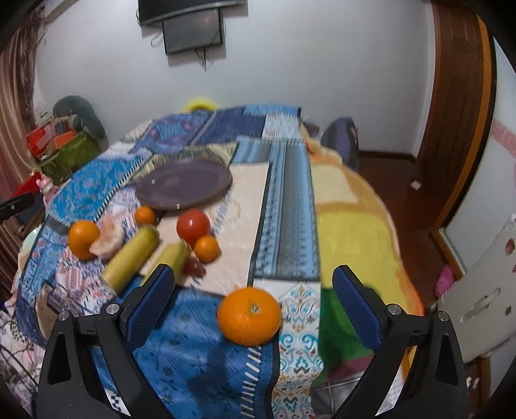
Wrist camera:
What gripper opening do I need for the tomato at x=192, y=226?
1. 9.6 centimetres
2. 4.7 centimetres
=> 2.
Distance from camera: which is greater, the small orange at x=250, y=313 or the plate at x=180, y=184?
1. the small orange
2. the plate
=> 2.
